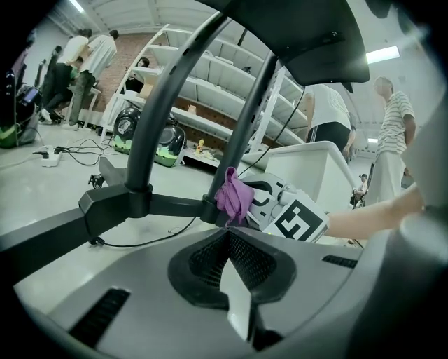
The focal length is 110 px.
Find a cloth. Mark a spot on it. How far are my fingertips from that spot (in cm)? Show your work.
Where the fingertips would meet: pixel (232, 225), depth ≈ 11.0 cm
Cloth: pixel (234, 196), depth ≈ 20.6 cm
Ahead = object depth - fingertip depth = 20.6 - 11.0 = 9.6 cm
Right of the fingertips ≈ 1.2 cm
Down from the fingertips ≈ -1.3 cm
Total distance = sqrt(ahead^2 + right^2 + down^2) = sqrt(9.6^2 + 1.2^2 + (-1.3)^2) = 9.8 cm
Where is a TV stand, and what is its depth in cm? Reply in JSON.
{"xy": [157, 119], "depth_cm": 15.5}
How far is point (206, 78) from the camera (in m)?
1.419
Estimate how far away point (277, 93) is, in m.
1.194
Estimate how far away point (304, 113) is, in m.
1.658
